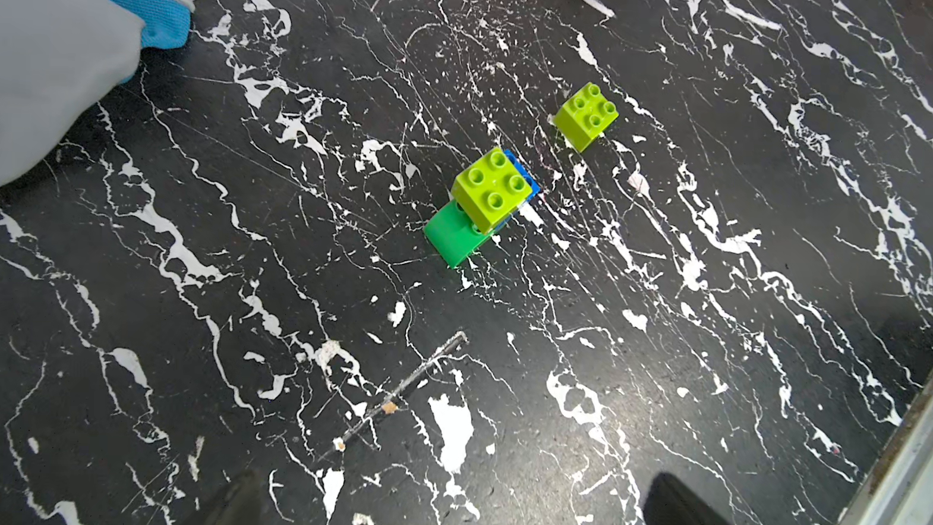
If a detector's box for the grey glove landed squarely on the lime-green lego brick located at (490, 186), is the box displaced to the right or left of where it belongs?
right

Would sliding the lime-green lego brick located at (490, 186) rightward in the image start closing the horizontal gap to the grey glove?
no

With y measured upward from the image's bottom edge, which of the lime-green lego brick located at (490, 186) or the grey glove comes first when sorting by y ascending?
the lime-green lego brick

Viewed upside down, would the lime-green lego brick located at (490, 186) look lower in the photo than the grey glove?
no

